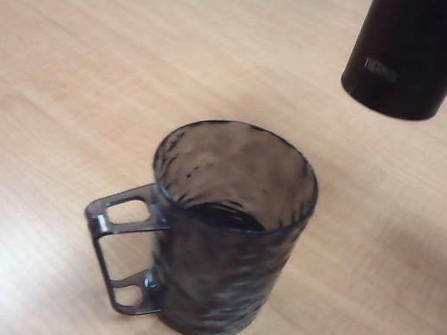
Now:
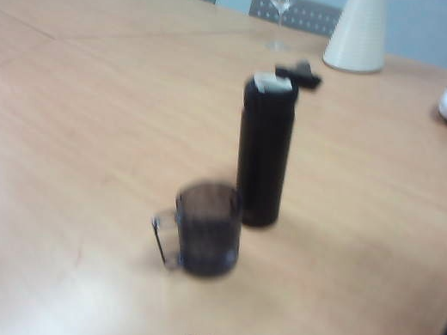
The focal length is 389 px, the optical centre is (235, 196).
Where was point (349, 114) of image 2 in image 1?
hidden
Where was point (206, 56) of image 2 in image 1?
out of view
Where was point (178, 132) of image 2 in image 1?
[144, 39]
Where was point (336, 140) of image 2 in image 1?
hidden
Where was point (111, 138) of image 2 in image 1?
[26, 32]
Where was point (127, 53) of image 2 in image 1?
out of view
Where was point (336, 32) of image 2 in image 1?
out of view
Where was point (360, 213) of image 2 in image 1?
out of view
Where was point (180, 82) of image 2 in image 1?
out of view
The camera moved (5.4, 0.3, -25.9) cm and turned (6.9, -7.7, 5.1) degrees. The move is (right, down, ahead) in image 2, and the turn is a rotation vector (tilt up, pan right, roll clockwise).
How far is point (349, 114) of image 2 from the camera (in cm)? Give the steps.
Match in image 1: hidden, so can't triangulate
Depth by eye ≈ 84.0 cm
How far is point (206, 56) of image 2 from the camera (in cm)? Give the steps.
Match in image 1: out of view, so can't triangulate
Depth by eye ≈ 108.1 cm
